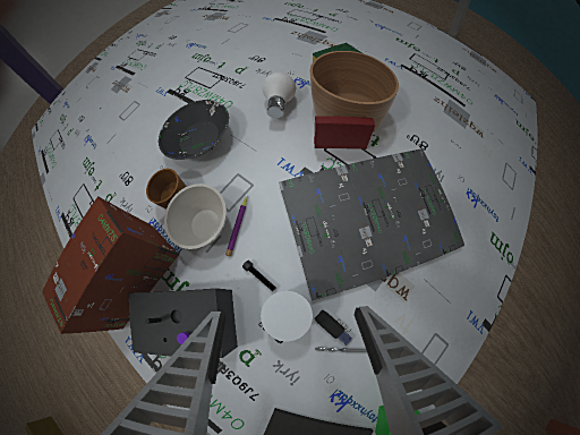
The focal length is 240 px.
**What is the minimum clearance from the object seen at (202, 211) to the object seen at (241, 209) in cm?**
1.4 cm.

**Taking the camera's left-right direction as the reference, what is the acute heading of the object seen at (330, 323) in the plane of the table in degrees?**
42°.

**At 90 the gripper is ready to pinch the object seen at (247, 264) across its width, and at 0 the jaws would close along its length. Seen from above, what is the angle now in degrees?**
43°.

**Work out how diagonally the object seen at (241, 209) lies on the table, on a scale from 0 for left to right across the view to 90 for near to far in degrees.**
76°.

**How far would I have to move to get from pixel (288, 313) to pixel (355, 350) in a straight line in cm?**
10.7 cm.

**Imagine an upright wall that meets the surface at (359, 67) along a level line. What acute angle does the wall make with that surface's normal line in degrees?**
86°.

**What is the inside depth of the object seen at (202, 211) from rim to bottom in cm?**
3.7 cm.

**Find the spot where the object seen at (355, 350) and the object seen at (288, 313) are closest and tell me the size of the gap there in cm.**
2.9 cm.

